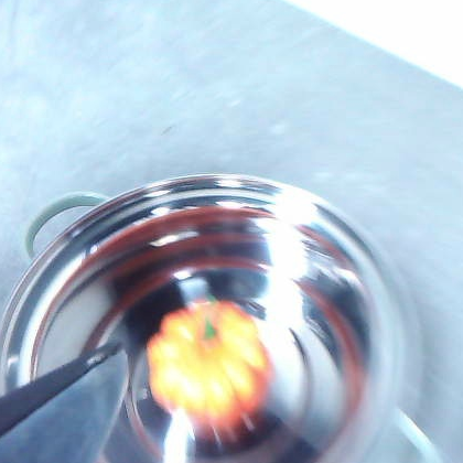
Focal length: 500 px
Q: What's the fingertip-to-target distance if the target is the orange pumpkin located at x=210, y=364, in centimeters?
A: My estimate: 18.6 cm.
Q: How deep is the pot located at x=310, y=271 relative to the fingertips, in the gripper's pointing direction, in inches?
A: Estimated 8.4 in.
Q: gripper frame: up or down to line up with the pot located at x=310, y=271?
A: Shift down.
